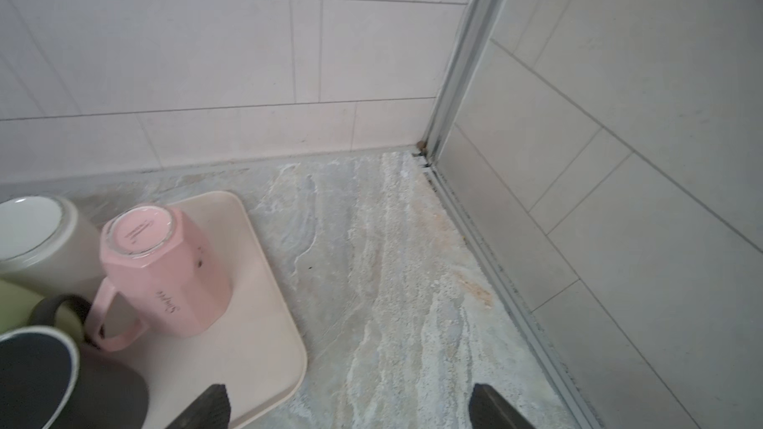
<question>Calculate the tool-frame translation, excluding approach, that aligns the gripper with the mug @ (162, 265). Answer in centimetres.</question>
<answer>14.7 cm to the left, then 2.9 cm down</answer>
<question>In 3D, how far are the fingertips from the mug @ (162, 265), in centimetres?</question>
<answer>About 19.4 cm</answer>
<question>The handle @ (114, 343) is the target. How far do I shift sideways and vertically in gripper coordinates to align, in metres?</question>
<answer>0.216 m to the left, then 0.109 m down</answer>
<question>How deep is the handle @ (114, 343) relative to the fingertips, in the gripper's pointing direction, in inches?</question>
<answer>About 4.9 in</answer>
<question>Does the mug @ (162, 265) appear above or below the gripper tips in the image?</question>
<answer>Above</answer>
